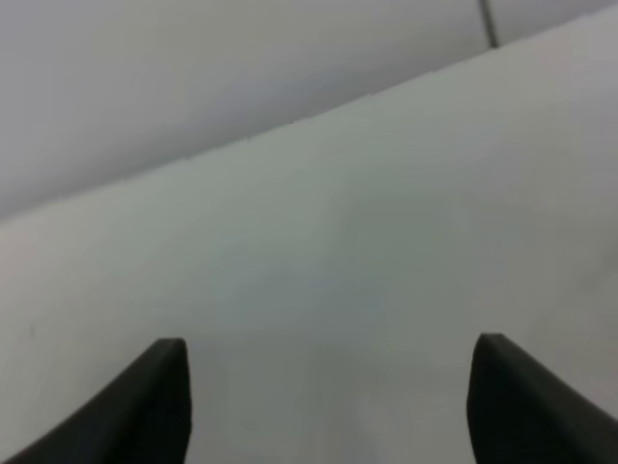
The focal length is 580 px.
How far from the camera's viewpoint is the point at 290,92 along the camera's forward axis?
43.7 cm

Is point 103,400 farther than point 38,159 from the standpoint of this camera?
No

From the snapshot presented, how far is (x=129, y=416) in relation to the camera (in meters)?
0.093

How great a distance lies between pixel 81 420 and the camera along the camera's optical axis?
8.9 centimetres

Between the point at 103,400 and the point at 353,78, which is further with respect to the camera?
the point at 353,78

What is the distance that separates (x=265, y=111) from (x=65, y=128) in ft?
0.549

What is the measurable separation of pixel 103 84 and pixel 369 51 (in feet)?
0.677

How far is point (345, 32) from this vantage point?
408mm

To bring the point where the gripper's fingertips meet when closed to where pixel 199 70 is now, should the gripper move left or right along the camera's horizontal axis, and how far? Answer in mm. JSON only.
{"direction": "left", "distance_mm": 89}

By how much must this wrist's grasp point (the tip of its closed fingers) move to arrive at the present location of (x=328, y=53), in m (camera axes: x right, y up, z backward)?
(0.007, 0.159, -0.294)

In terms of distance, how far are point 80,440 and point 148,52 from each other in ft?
1.322

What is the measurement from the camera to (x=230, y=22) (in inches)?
16.61

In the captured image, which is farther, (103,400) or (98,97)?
(98,97)

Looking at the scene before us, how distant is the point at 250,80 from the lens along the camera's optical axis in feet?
1.435

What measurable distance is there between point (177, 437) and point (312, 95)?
35.0 cm

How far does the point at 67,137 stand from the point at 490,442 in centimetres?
45.4

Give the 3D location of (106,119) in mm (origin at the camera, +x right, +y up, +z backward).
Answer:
(-166, 93, -471)

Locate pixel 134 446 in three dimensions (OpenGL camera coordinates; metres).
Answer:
(-0.029, -0.034, -0.095)

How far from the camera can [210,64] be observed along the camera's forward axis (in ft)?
1.434

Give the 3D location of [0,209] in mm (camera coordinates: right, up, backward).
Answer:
(-279, 23, -526)

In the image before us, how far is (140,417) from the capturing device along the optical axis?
97 millimetres

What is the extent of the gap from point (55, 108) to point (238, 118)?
149mm

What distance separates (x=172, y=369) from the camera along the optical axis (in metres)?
0.113

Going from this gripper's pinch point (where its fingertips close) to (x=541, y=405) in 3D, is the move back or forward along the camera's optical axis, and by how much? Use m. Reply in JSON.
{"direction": "back", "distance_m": 0.031}

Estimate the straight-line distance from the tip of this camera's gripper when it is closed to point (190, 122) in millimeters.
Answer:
373
